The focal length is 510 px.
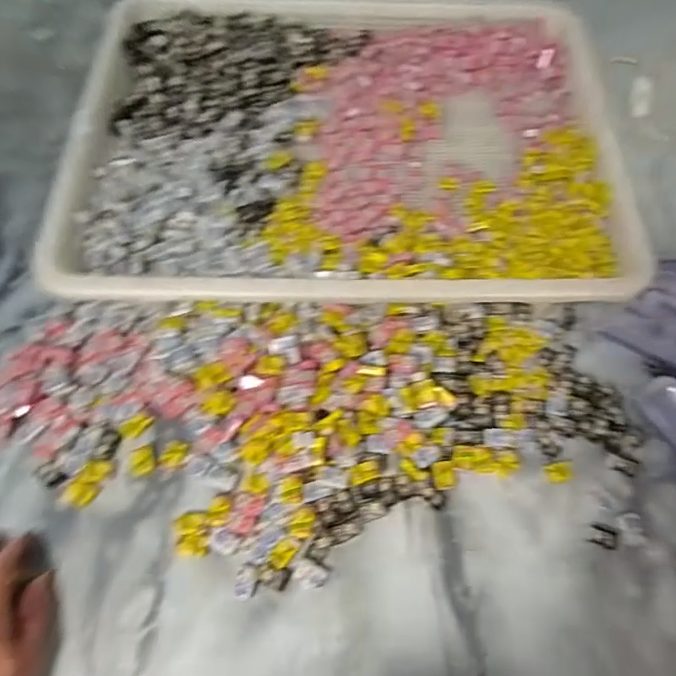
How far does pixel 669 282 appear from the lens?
1.888 feet

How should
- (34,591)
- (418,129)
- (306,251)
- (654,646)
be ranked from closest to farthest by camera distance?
(654,646) → (34,591) → (306,251) → (418,129)

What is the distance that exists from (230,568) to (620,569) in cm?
35.4

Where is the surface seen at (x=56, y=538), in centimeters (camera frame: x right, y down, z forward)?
(-25.5, 18.4, 47.8)

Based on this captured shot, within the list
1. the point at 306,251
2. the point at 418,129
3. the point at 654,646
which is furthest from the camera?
the point at 418,129

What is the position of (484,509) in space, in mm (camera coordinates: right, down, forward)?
(141, 166, 469)

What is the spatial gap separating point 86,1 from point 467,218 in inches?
28.91

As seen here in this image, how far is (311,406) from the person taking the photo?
501 millimetres

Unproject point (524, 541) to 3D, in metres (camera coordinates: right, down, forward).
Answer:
(0.175, 0.191, 0.451)

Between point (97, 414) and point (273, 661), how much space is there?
289mm

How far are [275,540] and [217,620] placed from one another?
0.262ft

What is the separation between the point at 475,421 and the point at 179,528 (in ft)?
0.983

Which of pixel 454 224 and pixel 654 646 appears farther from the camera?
pixel 454 224

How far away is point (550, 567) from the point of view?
0.437 meters

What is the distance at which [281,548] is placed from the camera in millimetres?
457

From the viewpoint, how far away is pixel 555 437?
1.621 feet

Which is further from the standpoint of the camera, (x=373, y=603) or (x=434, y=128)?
(x=434, y=128)

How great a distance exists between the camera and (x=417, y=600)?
17.11 inches

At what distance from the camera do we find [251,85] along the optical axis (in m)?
0.706

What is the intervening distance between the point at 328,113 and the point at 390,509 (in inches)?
20.00

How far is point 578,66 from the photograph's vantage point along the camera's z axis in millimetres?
707

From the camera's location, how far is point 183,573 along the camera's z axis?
1.484ft

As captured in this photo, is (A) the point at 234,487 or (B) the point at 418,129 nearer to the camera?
(A) the point at 234,487
